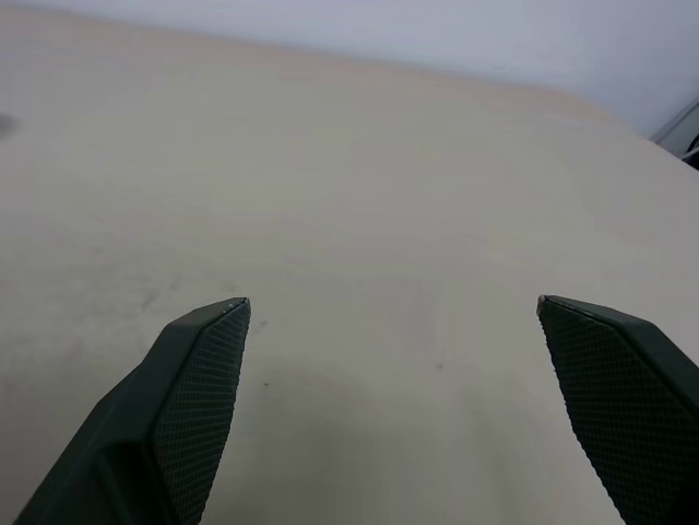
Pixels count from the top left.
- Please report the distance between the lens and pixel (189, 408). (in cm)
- 6.9 cm
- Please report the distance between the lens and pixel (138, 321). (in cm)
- 16.2 cm
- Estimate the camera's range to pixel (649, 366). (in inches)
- 2.7 in
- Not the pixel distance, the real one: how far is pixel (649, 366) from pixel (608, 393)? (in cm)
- 1.2 cm
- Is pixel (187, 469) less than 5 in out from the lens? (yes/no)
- Yes
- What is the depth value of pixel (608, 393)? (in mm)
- 78 mm
